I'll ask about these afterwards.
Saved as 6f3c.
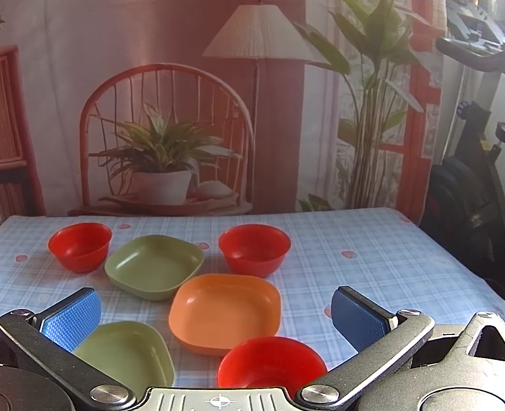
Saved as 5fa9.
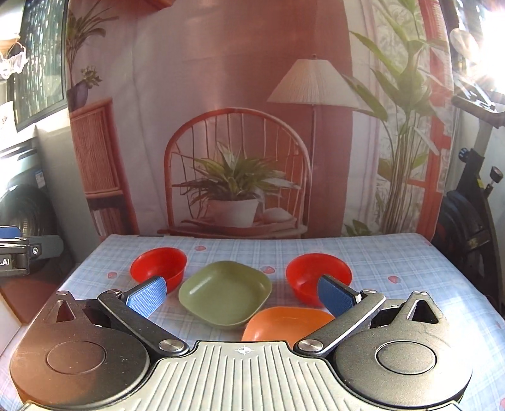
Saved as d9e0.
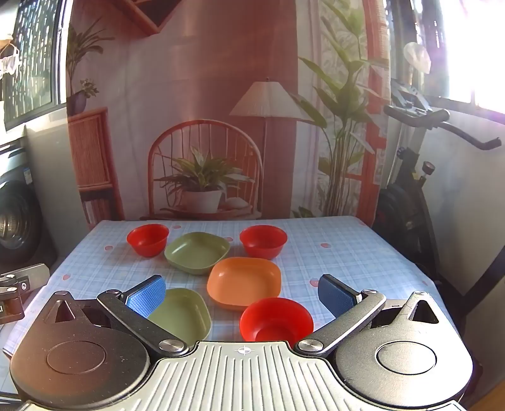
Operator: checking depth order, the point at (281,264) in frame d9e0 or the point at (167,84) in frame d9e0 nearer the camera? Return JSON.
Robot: {"estimate": "point at (281,264) in frame d9e0"}
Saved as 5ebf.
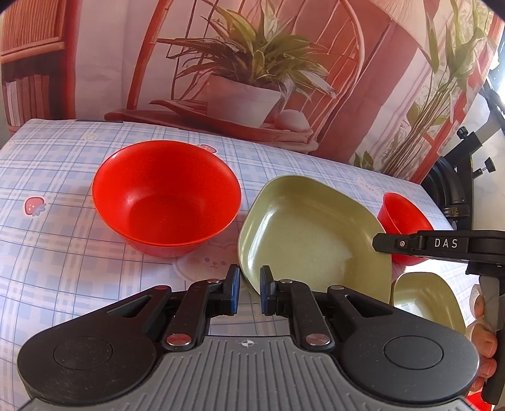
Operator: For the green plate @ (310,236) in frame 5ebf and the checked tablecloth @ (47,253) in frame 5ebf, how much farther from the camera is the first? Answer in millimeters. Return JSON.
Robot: {"estimate_mm": 78}
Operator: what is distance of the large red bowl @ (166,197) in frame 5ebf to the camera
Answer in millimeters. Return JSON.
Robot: {"estimate_mm": 214}
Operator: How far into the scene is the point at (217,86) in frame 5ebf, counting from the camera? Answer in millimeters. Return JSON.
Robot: {"estimate_mm": 369}
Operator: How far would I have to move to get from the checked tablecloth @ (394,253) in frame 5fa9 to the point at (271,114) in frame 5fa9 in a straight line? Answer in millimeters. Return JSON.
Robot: {"estimate_mm": 451}
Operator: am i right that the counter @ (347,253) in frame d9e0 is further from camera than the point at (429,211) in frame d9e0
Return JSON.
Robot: {"estimate": false}
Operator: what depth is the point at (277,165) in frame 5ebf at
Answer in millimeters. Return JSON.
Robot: {"estimate_mm": 328}
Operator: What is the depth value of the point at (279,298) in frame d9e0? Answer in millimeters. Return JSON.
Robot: {"estimate_mm": 385}
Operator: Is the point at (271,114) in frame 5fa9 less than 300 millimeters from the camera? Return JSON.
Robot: {"estimate": false}
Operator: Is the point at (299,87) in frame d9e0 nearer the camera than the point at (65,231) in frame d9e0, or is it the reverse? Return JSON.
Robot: {"estimate": "point at (299,87) in frame d9e0"}
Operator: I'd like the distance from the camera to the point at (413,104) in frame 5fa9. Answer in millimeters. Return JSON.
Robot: {"estimate_mm": 473}
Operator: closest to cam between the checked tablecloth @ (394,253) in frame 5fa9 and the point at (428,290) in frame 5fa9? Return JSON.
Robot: {"estimate": "point at (428,290) in frame 5fa9"}
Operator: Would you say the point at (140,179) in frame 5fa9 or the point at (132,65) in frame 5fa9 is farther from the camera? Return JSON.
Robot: {"estimate": "point at (140,179) in frame 5fa9"}
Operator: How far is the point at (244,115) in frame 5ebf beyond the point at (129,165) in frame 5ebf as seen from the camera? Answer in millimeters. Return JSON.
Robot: {"estimate_mm": 235}
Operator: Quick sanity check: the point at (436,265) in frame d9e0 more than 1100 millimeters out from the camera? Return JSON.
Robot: {"estimate": false}
